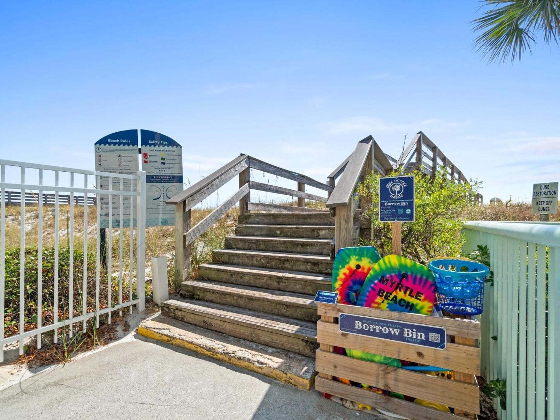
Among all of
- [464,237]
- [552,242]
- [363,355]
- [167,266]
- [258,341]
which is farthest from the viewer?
[167,266]

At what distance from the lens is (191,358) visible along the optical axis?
2732 millimetres

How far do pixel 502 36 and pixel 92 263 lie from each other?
1036 cm

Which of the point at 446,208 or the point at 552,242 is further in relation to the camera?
the point at 446,208

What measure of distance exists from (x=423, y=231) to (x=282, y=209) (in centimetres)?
289

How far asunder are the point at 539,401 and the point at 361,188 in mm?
2353

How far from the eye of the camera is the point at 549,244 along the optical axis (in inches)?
51.2

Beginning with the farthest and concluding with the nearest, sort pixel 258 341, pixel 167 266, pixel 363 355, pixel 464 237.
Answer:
1. pixel 167 266
2. pixel 464 237
3. pixel 258 341
4. pixel 363 355

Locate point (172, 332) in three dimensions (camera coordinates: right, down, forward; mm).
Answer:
(-1073, 1224, 3027)

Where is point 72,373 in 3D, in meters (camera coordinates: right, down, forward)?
(-1.68, 1.33, 2.43)

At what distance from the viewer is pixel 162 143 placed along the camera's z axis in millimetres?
4083

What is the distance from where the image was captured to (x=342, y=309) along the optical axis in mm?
2204

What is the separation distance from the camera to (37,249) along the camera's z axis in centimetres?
421

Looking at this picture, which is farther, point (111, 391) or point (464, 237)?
point (464, 237)

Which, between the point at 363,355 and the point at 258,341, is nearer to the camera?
the point at 363,355

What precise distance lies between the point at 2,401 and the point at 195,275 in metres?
2.11

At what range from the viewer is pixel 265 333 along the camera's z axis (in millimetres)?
2820

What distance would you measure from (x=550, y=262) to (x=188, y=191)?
3.33m

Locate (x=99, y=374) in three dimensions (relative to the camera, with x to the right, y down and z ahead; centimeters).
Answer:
(-145, 132, 241)

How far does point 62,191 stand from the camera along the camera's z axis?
9.00 ft

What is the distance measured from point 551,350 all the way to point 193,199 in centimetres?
340

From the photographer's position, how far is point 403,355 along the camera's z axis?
2032mm

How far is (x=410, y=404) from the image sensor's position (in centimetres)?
202
